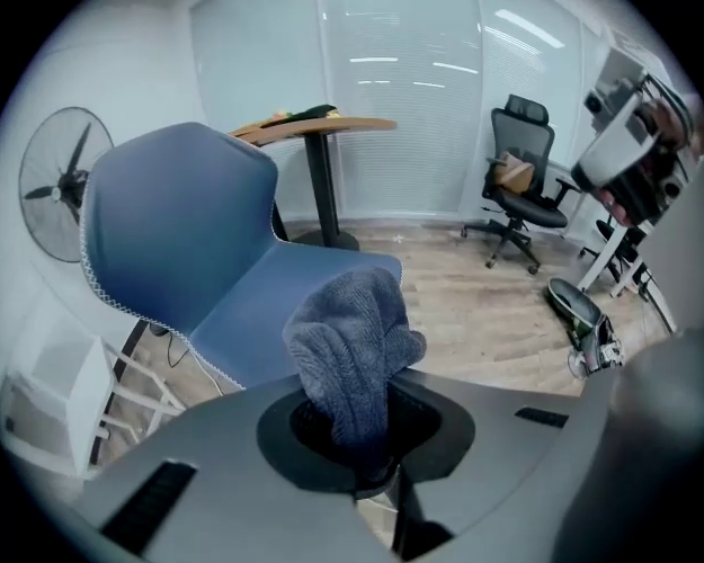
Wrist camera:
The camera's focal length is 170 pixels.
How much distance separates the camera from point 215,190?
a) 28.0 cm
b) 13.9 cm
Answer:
a)
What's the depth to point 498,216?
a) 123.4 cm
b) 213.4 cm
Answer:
a)
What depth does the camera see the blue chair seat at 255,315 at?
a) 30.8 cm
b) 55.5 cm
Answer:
a)
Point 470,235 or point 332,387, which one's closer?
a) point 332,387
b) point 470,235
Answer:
a)
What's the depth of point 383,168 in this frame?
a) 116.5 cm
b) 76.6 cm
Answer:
a)
